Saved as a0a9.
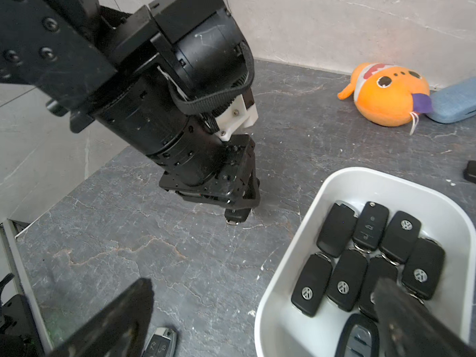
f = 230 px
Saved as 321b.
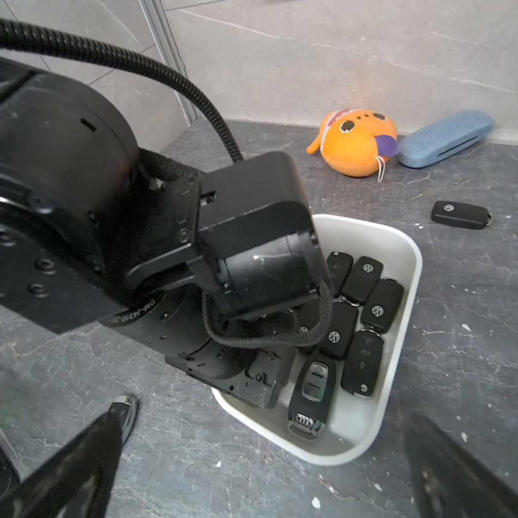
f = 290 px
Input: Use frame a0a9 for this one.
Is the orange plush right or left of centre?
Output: Right
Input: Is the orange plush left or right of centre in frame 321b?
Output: Right
